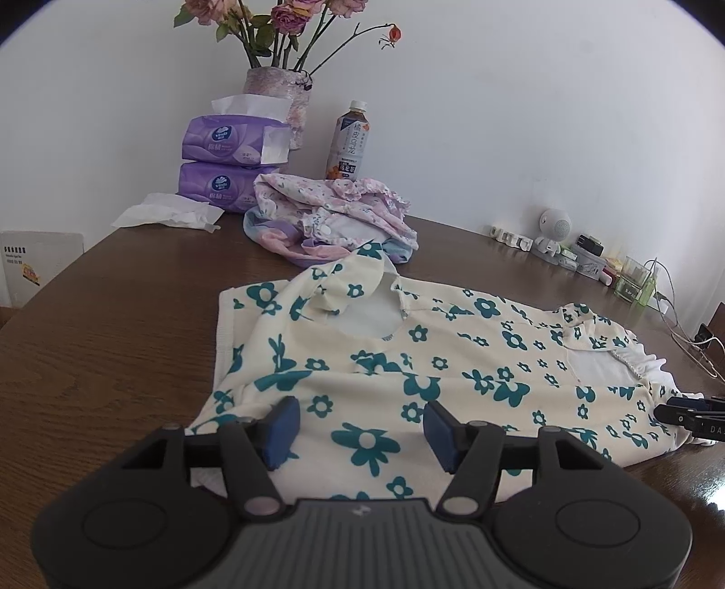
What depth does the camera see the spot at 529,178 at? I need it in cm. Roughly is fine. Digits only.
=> 68
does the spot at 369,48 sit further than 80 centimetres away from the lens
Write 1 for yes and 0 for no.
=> 0
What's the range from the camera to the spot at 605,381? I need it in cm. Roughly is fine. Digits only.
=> 29
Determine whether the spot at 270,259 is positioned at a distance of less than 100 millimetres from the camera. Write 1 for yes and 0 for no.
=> 0
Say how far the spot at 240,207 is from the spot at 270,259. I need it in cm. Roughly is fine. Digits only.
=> 15
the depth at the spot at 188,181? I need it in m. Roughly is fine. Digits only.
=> 0.40
